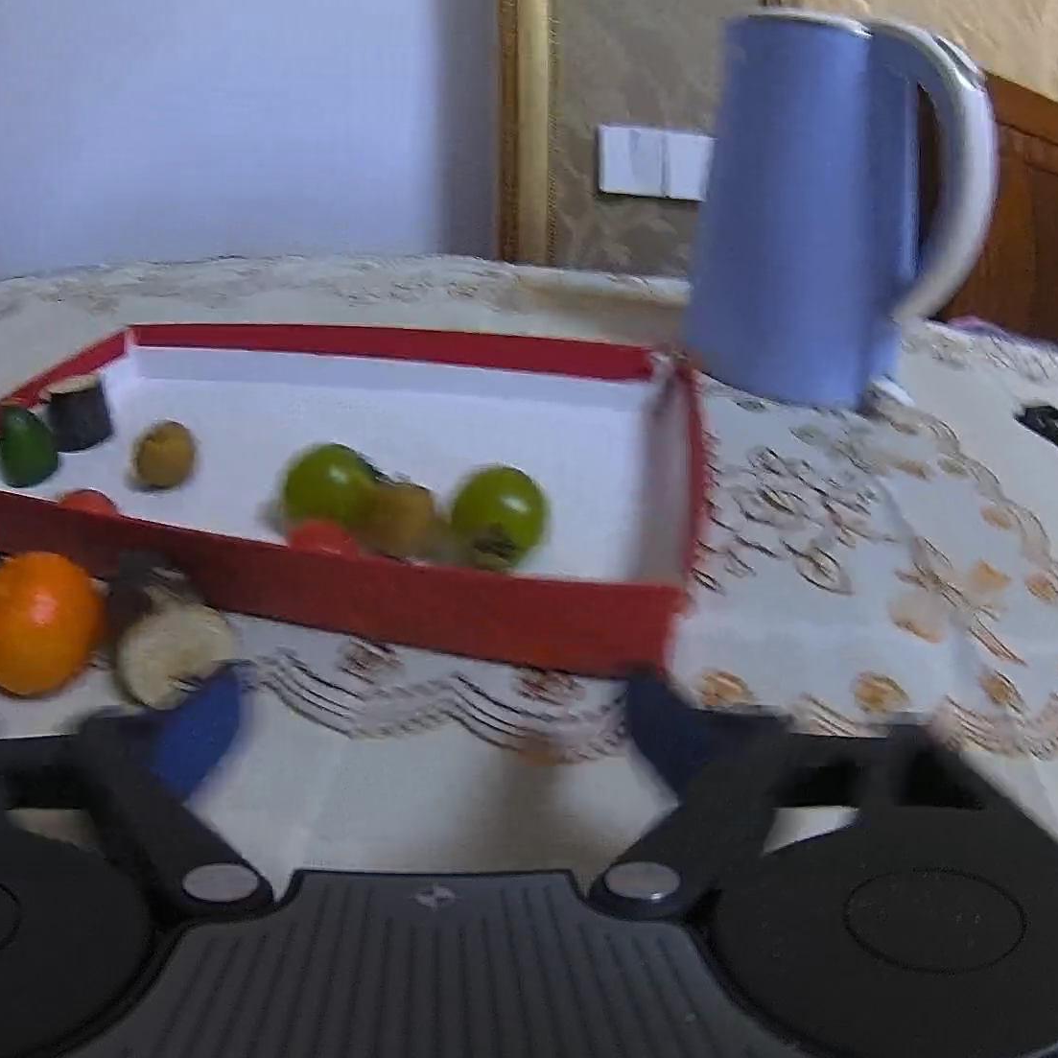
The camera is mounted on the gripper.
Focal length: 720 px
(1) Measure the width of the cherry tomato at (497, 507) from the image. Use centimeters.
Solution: roughly 3.2 cm
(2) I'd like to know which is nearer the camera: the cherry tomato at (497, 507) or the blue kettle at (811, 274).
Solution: the cherry tomato
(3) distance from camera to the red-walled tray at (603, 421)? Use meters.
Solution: roughly 0.333 m
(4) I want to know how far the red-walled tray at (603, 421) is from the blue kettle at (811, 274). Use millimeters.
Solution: roughly 153 mm
